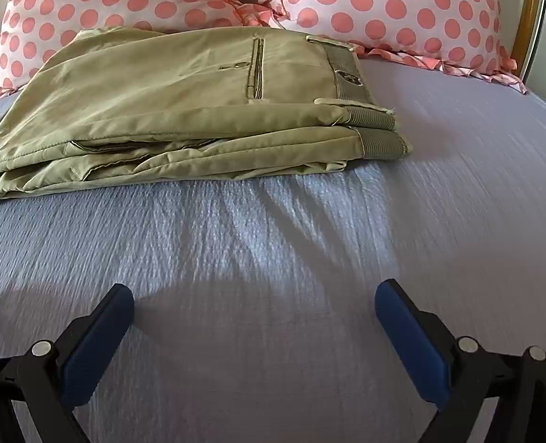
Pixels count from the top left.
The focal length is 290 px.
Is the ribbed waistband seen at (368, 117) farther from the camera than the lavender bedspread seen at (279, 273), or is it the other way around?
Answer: ribbed waistband
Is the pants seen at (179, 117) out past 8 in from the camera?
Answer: No.
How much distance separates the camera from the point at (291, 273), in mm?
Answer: 128
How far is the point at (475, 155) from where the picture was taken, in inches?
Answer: 7.7
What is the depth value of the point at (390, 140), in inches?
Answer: 6.6
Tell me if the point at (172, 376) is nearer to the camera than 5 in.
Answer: Yes.
